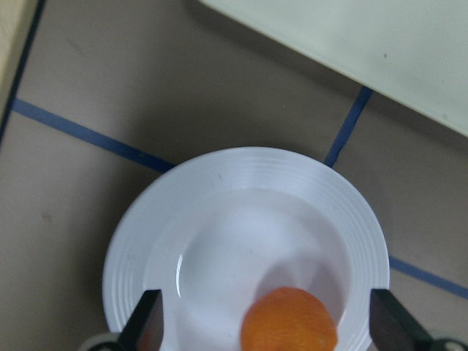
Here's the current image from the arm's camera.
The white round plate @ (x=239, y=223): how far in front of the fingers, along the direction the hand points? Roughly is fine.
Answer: 4 inches
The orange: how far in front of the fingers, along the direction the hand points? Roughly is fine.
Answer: 3 inches
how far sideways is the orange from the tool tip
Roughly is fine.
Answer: right: 1 inch
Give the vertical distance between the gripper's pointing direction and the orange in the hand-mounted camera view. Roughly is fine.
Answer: down: 2 inches
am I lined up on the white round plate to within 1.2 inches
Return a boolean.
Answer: true
